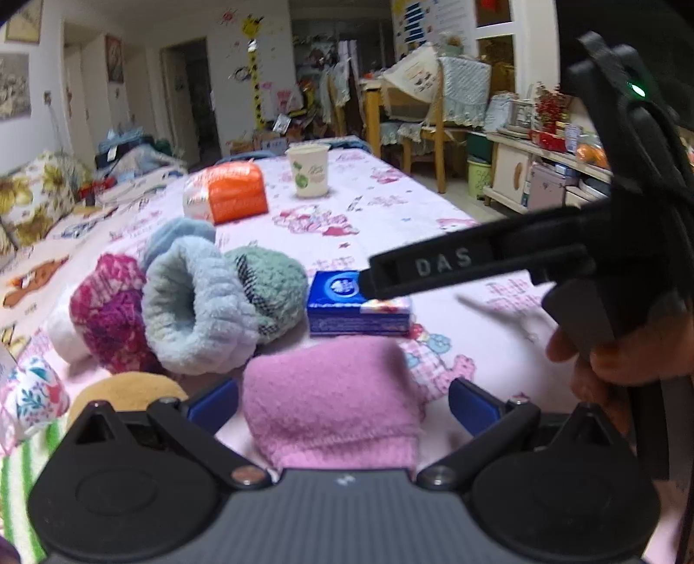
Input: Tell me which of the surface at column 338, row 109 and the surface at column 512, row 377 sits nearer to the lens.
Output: Weighing the surface at column 338, row 109 against the surface at column 512, row 377 for camera distance, the nearer is the surface at column 512, row 377.
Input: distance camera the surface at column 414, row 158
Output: The estimated depth of the surface at column 414, row 158 from the camera is 2032 mm.
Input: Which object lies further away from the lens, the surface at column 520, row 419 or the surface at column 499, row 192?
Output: Checking the surface at column 520, row 419 against the surface at column 499, row 192, the farther from the camera turns out to be the surface at column 499, row 192.
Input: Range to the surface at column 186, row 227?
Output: Seen from the camera, the surface at column 186, row 227 lies at a depth of 165 mm.
